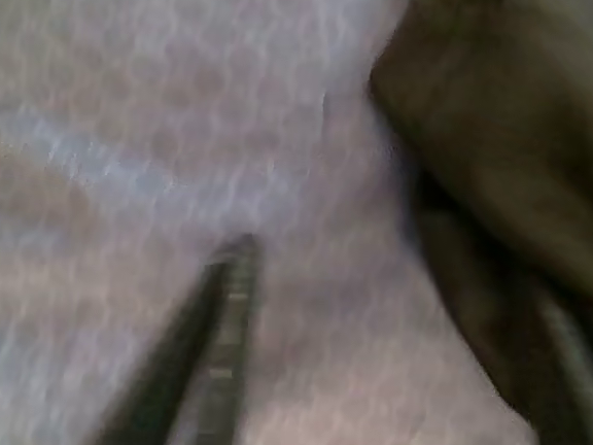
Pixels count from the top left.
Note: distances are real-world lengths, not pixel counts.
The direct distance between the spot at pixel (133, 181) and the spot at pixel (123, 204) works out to five millimetres.
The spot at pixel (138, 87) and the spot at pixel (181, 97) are nine millimetres apart.
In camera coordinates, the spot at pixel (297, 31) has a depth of one hundred thirty-six millimetres.
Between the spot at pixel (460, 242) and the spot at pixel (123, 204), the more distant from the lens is the spot at pixel (123, 204).
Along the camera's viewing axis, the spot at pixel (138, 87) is one hundred thirty-seven millimetres out.
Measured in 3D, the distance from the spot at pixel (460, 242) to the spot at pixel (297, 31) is fifty-four millimetres.
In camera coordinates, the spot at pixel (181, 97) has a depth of one hundred thirty-six millimetres.
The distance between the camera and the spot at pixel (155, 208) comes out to one hundred thirty-eight millimetres.
